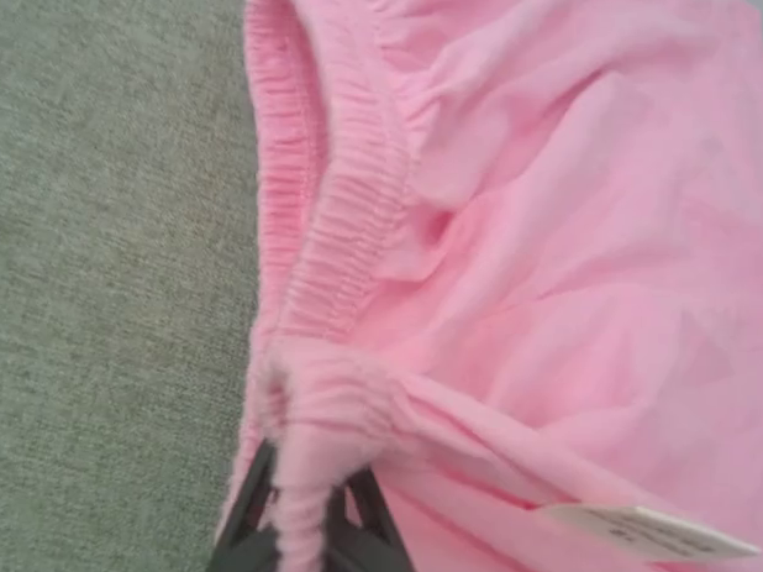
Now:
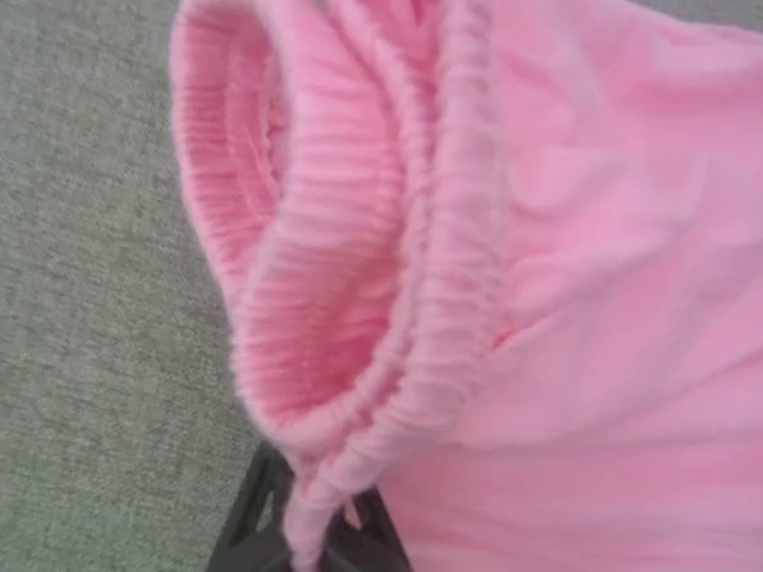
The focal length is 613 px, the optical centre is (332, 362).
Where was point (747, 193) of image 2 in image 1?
[603, 21]
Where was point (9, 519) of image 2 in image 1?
[80, 118]
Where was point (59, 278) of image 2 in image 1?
out of view
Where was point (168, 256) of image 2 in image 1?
out of view
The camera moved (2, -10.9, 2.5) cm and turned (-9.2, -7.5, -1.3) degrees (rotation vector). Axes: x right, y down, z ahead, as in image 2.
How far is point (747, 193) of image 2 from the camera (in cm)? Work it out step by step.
Same point in image 1: (603, 21)
Lens distortion: too large to triangulate
Depth by eye ≈ 15.5 cm
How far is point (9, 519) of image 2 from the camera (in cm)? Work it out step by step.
Same point in image 1: (80, 118)
Lens distortion: small
Corrected for the turn = (80, 118) rotated by (9.2, 7.5, 1.3) degrees = (160, 4)
Shift in y = 4 - 519 = -515 px
Pixels from centre = 4 - 362 = -358 px
Depth = (focal length * move down - pixels from centre * move ahead) / shift = (613 * (-10.9) - (-358) * 2.5) / (-515) = (-6681.7 - (-895)) / (-515) = -5786.7 / (-515) = 11.2 cm
